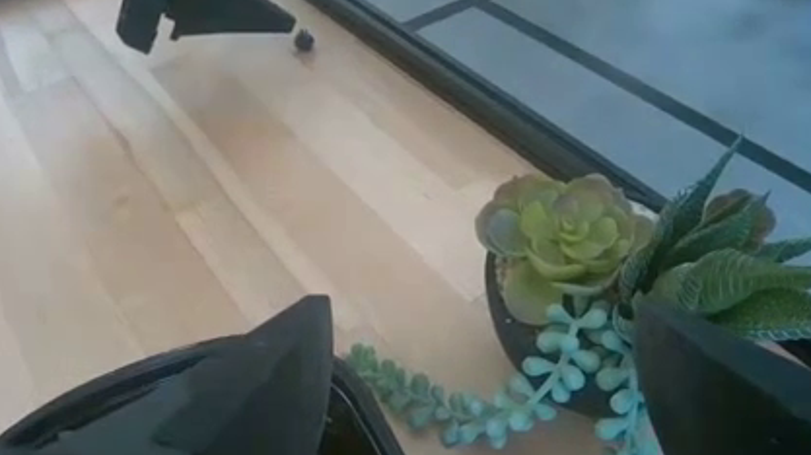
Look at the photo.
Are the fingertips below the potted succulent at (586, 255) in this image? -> yes
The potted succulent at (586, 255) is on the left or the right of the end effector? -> right
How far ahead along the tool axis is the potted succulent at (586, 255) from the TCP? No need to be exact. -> around 13 cm
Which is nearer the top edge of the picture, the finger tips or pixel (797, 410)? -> the finger tips
